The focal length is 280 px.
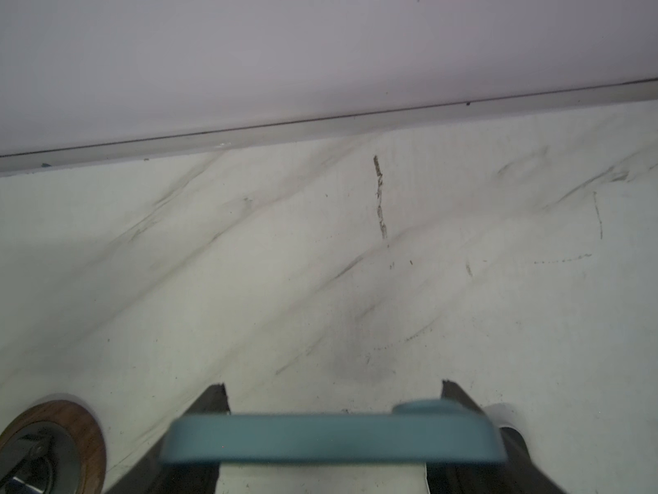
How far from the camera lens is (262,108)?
260 mm

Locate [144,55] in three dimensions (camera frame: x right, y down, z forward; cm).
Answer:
(-13.6, -13.2, 20.2)

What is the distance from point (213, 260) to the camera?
0.788ft

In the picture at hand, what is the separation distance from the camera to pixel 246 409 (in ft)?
0.71

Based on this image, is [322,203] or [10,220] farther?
[10,220]

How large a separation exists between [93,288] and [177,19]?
21.4cm

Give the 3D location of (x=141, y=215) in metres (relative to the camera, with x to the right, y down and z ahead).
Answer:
(-0.172, -0.027, 0.254)

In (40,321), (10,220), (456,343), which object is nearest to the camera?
(456,343)

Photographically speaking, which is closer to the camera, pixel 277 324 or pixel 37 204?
pixel 277 324

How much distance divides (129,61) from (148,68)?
0.01 meters

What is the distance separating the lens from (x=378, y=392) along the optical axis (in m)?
0.21

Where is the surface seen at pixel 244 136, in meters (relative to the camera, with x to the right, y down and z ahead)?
(-0.083, -0.102, 0.271)

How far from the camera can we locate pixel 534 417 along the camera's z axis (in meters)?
0.20

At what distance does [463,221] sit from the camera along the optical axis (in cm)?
23.0

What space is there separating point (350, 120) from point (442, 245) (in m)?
0.14

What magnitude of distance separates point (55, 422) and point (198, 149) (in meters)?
0.23

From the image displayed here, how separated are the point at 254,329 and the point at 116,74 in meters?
0.22

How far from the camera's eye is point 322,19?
0.19 metres

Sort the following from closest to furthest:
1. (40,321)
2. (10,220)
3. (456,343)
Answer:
(456,343) < (40,321) < (10,220)

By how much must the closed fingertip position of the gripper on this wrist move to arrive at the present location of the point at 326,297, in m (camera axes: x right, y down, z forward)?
(-0.003, -0.011, 0.131)

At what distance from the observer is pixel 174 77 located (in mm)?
221

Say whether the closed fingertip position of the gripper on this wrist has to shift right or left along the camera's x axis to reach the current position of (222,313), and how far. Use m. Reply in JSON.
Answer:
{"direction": "left", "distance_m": 0.089}

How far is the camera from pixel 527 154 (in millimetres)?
237

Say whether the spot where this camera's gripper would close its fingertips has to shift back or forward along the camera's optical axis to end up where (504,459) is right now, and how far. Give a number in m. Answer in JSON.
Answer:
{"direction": "back", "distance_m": 0.035}

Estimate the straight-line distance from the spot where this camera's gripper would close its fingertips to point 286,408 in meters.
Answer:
0.14

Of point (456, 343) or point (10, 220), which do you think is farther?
point (10, 220)

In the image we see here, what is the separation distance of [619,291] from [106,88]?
43.6 cm
